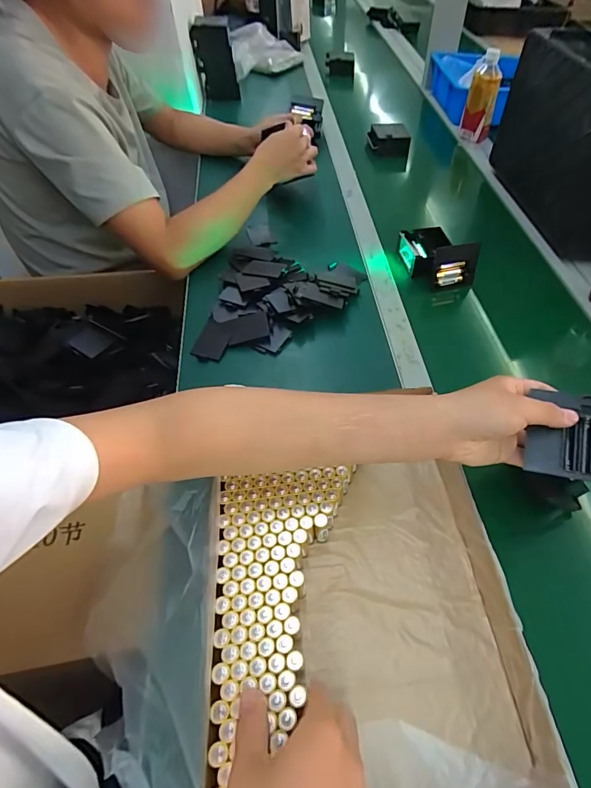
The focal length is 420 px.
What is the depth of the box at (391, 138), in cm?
104.2
